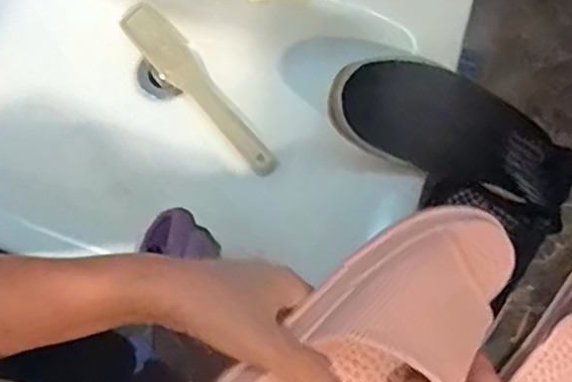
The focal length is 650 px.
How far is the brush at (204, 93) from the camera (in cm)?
66.6
